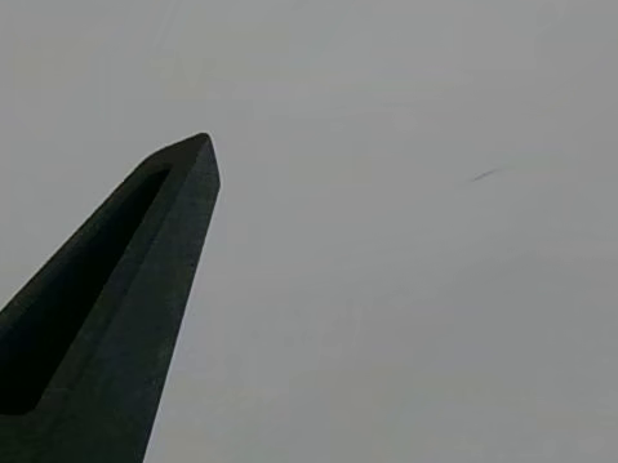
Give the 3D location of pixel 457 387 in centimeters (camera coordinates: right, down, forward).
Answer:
(5.1, 5.3, 28.3)

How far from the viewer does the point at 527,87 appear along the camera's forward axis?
36.8 cm

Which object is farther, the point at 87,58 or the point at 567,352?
the point at 87,58

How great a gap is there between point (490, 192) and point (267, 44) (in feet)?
0.506

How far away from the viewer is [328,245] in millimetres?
336

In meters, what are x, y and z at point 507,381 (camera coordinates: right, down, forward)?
(0.068, 0.051, 0.280)

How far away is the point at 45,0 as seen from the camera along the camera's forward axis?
0.492 metres

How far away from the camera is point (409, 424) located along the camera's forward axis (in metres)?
0.280

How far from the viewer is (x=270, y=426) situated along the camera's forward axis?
292 mm

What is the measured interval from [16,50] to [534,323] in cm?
31.6

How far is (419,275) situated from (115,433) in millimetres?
223

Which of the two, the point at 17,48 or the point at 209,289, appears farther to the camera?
the point at 17,48

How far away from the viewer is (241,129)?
0.388 metres

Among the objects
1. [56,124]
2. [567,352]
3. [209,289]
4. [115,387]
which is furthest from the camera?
[56,124]

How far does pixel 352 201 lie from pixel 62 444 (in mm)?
263

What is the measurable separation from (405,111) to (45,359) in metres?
0.289

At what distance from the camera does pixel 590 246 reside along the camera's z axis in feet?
1.006

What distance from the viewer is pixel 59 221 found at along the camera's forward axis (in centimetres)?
37.7

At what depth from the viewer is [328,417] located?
0.288 m

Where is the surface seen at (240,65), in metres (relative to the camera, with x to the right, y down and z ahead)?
(-0.032, -0.082, 0.420)

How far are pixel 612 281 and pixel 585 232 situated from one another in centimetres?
2.5

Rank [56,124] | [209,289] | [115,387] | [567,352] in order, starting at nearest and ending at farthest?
[115,387]
[567,352]
[209,289]
[56,124]
